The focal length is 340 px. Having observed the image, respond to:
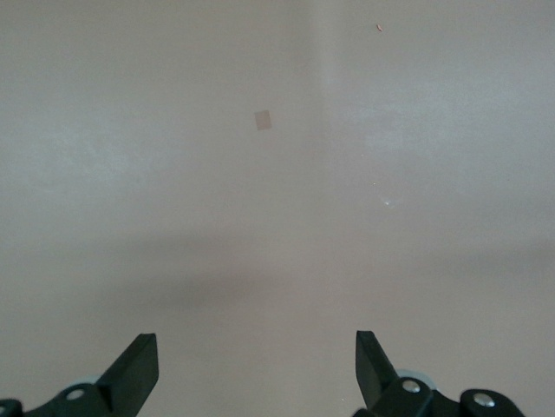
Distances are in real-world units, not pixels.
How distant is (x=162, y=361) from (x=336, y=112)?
20.91 inches

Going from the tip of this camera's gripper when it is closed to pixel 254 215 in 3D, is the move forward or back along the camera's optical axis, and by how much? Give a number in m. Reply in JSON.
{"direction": "forward", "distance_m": 0.400}

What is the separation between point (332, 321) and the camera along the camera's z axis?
22.90 inches

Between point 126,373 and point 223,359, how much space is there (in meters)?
0.53

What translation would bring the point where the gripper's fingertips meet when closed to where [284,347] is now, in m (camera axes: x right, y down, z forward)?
(0.017, 0.177, 0.428)

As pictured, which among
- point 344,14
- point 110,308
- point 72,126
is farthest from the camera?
point 110,308

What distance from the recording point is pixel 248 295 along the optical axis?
58.3 cm

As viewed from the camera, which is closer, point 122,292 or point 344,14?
point 344,14

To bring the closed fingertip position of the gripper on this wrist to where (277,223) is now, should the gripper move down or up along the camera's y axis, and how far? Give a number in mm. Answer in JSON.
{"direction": "up", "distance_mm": 43}

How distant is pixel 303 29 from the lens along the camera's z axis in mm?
524

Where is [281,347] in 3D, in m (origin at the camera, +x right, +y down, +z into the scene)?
(0.002, 0.239, 0.592)

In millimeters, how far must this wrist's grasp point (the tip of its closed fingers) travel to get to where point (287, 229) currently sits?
403

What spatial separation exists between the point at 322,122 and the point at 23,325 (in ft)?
2.11

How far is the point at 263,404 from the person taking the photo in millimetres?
608

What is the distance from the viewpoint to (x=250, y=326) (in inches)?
23.22

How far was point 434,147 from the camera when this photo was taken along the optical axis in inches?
21.15

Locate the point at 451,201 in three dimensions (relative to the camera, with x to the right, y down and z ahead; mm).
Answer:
(280, -17, 547)

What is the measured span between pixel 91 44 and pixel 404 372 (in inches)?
29.68

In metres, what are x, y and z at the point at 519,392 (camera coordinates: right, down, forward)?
(0.419, 0.314, 0.583)

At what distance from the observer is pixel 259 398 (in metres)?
0.61

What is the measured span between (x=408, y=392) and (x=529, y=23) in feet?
2.06

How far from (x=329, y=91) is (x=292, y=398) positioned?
53.5 centimetres

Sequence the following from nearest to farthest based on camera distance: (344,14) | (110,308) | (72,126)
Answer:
(344,14) < (72,126) < (110,308)

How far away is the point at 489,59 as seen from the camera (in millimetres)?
516

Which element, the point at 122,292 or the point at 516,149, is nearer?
the point at 516,149

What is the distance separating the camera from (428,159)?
54.0 cm
